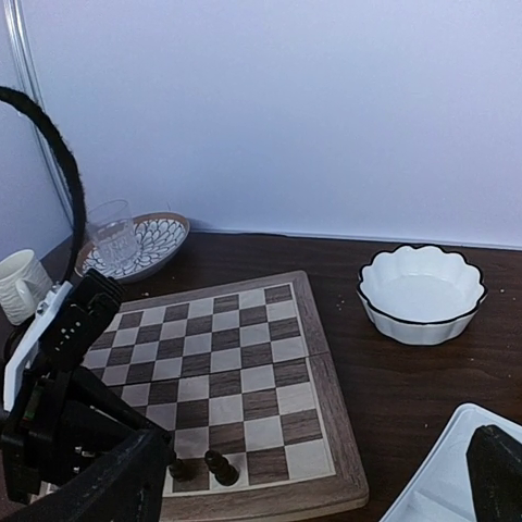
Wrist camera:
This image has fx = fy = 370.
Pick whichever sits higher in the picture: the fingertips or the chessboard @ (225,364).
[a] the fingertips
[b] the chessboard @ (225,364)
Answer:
b
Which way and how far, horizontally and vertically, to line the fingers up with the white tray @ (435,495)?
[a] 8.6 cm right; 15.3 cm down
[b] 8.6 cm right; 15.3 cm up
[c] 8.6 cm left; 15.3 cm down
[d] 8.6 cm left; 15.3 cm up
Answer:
a
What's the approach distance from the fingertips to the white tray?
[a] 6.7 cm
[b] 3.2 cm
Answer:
a
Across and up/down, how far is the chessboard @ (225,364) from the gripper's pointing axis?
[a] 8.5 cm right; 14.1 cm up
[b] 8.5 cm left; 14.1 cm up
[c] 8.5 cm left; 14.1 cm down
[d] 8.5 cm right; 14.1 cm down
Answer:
c
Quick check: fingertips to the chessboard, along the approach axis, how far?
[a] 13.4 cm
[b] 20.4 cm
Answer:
b
